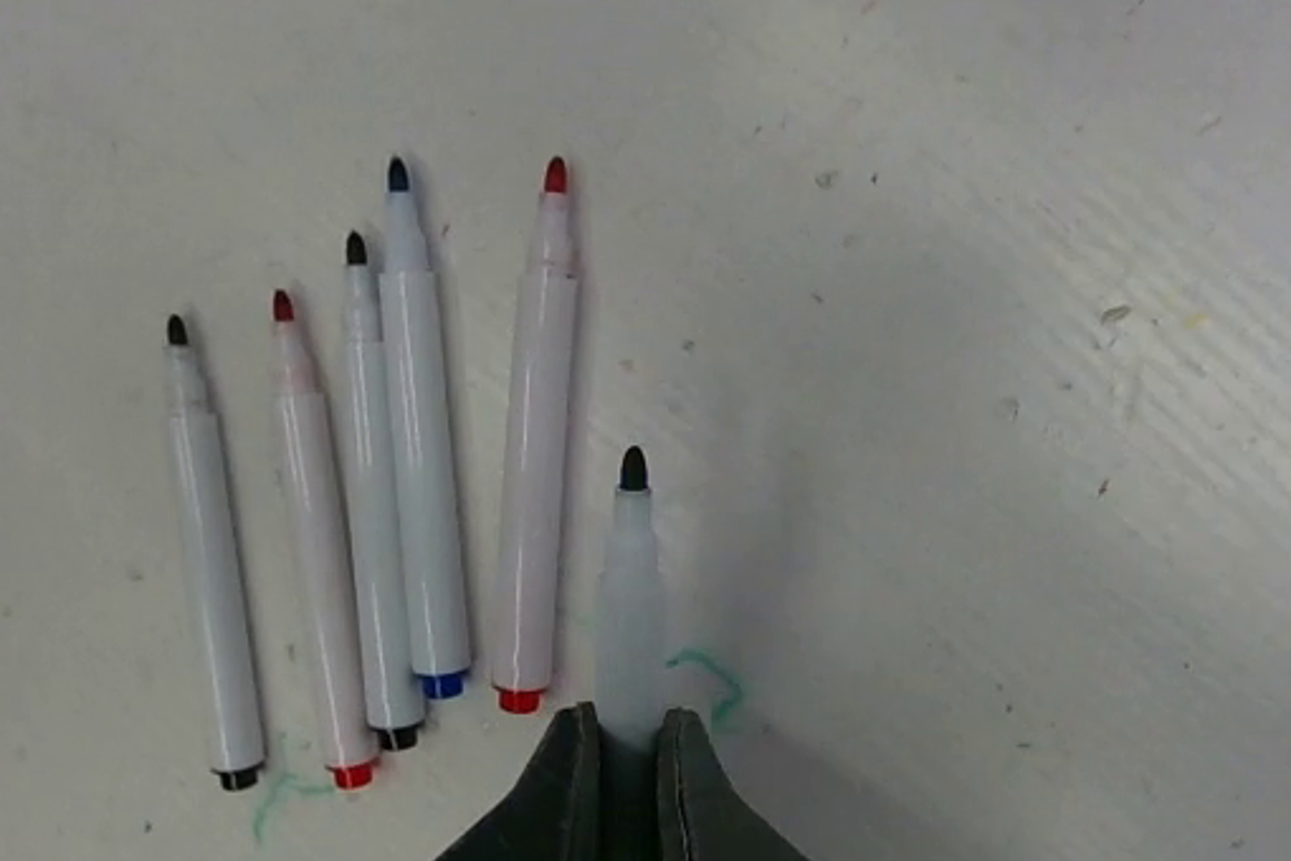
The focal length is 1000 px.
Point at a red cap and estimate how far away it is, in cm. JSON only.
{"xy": [512, 702], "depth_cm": 17.0}
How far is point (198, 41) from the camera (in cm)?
16.5
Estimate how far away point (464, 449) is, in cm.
16.8
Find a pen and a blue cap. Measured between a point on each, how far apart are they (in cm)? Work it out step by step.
Pen: pixel (548, 292), depth ≈ 15.5 cm
Blue cap: pixel (441, 685), depth ≈ 17.3 cm
Difference across the image ≈ 6.6 cm
Depth difference = 17.3 - 15.5 = 1.8 cm
Total distance = √(difference across the image² + depth difference²) = √(6.6² + 1.8²) = 6.8 cm
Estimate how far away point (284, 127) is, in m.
0.164
